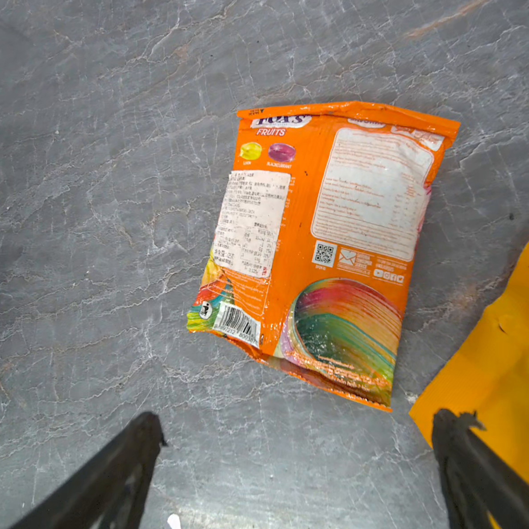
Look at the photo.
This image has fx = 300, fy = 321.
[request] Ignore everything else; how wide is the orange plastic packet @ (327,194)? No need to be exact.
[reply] My estimate is 12 centimetres.
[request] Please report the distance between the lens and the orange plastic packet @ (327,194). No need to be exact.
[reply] The orange plastic packet @ (327,194) sits about 17 centimetres away.
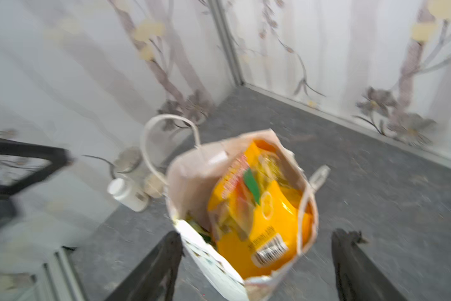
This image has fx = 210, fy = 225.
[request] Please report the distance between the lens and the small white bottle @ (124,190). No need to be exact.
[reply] The small white bottle @ (124,190) sits about 54 centimetres away.
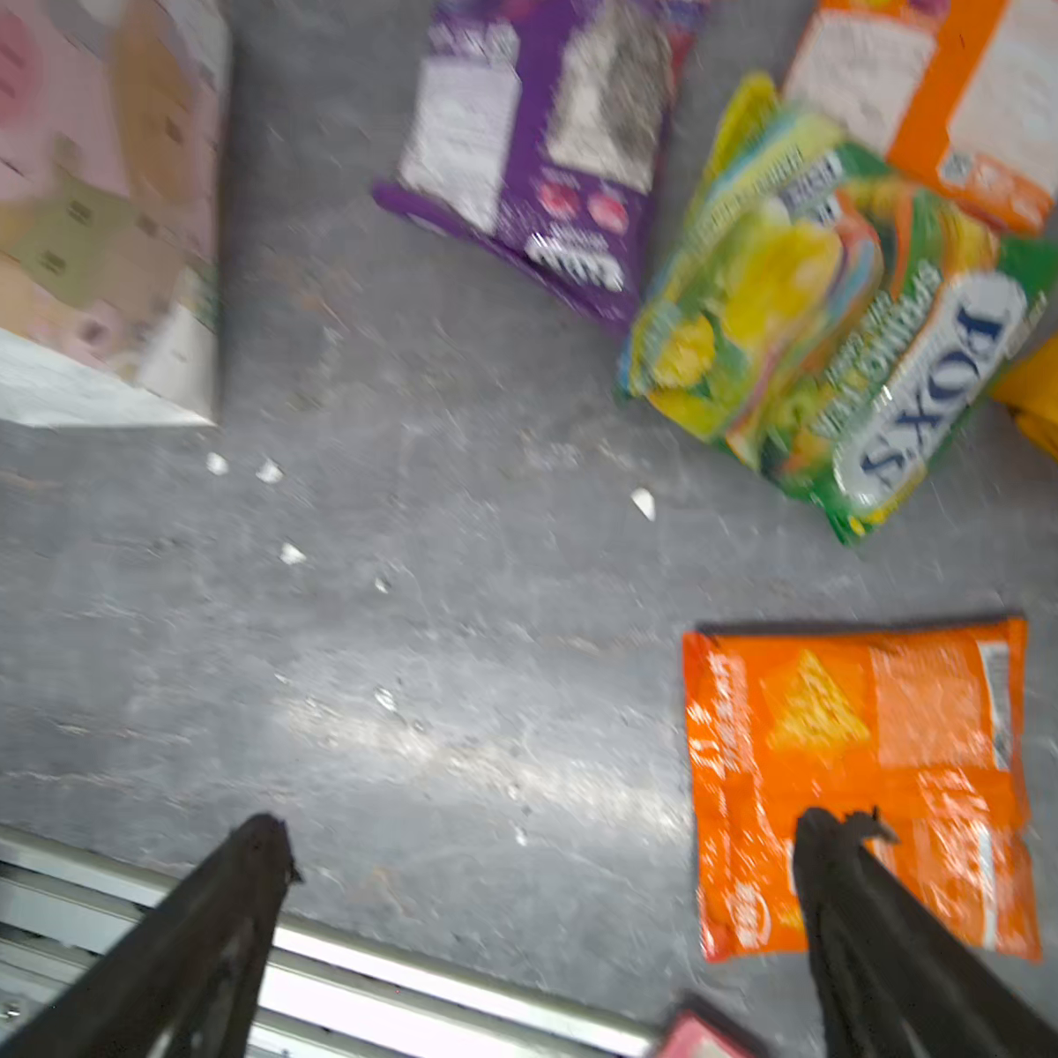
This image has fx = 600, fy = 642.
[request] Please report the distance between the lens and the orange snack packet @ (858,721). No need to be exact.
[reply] The orange snack packet @ (858,721) sits about 26 centimetres away.
